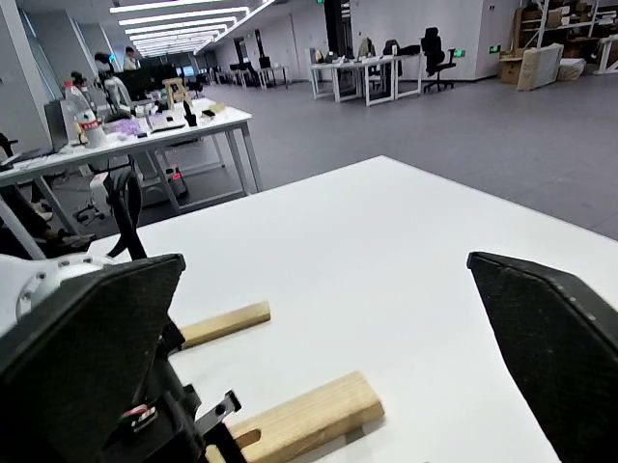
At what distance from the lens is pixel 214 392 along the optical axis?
0.278 meters

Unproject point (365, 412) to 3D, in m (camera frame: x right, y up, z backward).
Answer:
(0.033, -0.127, -0.221)

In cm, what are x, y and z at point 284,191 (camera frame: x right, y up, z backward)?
(-8.6, 12.5, -68.0)

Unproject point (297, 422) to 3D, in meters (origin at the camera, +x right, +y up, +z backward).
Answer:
(-0.018, -0.133, -0.218)

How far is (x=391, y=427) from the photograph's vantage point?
0.742ft

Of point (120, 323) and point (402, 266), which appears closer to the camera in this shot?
point (120, 323)

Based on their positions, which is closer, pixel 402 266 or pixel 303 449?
pixel 303 449

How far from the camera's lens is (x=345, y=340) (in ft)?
0.990

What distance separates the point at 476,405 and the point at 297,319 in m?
0.187

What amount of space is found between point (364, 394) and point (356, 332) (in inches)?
3.37

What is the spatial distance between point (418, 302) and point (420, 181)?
34.6 centimetres

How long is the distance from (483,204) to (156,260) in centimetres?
51.8

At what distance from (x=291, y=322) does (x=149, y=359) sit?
10.33 inches

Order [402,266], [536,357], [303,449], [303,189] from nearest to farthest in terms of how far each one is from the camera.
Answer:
[536,357] → [303,449] → [402,266] → [303,189]

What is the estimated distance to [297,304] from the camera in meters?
0.359

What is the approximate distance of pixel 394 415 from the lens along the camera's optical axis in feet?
0.766

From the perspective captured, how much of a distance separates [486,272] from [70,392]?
0.104m

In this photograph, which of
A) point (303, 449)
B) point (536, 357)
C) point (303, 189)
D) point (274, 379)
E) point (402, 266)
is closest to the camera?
point (536, 357)

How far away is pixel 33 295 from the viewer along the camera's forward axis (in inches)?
6.11

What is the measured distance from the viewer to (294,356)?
0.975ft

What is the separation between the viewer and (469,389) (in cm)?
24.1

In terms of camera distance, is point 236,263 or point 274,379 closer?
point 274,379

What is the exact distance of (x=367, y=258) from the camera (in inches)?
16.24
